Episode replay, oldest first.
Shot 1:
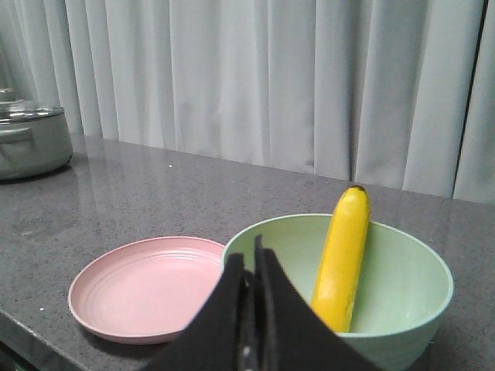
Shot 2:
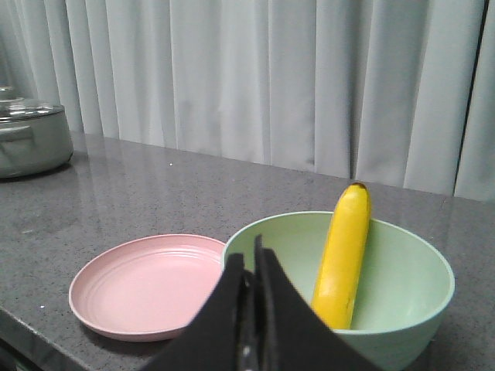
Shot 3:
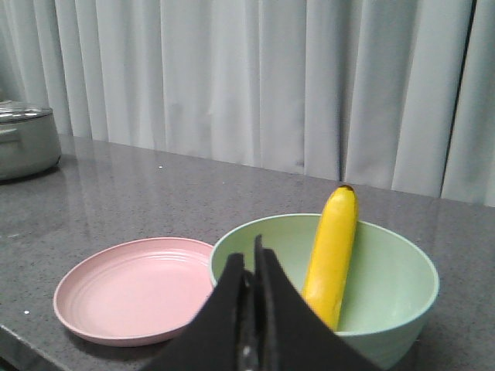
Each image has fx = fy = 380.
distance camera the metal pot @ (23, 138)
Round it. roughly 86 centimetres
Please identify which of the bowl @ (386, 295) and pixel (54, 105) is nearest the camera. the bowl @ (386, 295)
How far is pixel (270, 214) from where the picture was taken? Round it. roughly 68 centimetres
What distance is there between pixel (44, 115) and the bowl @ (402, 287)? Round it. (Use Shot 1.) roughly 86 centimetres
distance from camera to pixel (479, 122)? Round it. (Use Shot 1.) roughly 67 centimetres
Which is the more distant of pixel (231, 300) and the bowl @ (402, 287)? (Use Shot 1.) the bowl @ (402, 287)
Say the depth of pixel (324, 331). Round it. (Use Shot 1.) roughly 7 centimetres
